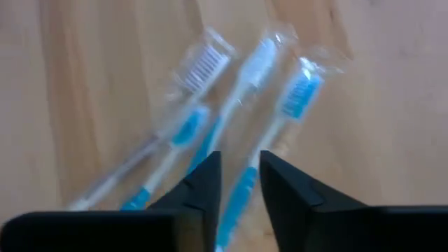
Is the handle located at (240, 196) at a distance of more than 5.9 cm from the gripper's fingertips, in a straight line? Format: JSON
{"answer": false}
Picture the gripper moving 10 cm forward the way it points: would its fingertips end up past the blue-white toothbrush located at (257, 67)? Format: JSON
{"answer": true}
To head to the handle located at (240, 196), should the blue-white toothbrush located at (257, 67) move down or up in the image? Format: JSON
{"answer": "down"}
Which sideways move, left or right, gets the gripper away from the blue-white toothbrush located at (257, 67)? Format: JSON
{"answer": "left"}
